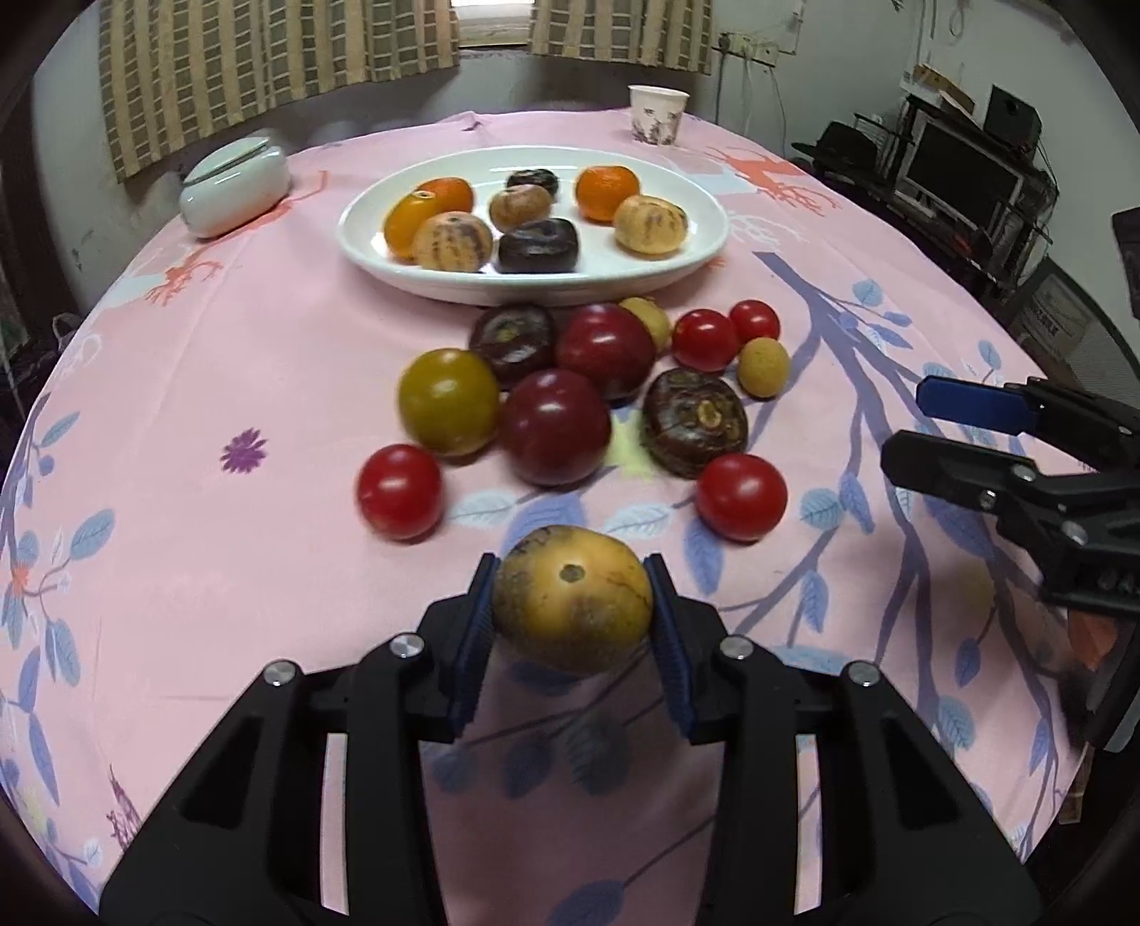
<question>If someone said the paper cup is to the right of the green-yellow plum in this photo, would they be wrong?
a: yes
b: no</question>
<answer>b</answer>
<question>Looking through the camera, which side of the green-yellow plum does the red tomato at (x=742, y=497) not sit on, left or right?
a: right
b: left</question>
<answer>b</answer>
